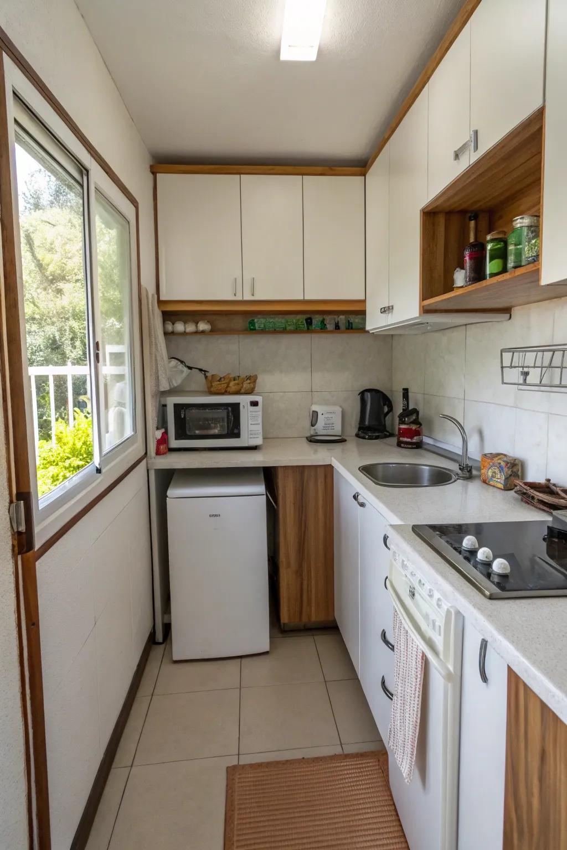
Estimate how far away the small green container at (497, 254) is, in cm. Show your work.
Edges: (496, 231), (496, 276)
Physical size: about 12.9 cm
Size in pixels = 276 - 231 = 45 px
Focal length: about 490 px
Distance from the camera = focal length * physical size / size in pixels = 490 * 12.9 / 45 = 140.5 cm
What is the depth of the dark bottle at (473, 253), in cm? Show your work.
Edges: (474, 212), (473, 284)
Physical size: about 22.4 cm
Size in pixels = sqrt((474 - 473)^2 + (284 - 212)^2) = 72 px
Distance from the camera = focal length * physical size / size in pixels = 490 * 22.4 / 72 = 152.4 cm
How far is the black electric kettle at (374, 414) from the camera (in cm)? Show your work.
Edges: (374, 388), (374, 440)
Physical size: about 30.1 cm
Size in pixels = 440 - 388 = 52 px
Distance from the camera = focal length * physical size / size in pixels = 490 * 30.1 / 52 = 283.6 cm
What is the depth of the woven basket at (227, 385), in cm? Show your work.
Edges: (205, 384), (256, 385)
Physical size: about 27.2 cm
Size in pixels = sqrt((256 - 205)^2 + (385 - 384)^2) = 51 px
Distance from the camera = focal length * physical size / size in pixels = 490 * 27.2 / 51 = 261.3 cm
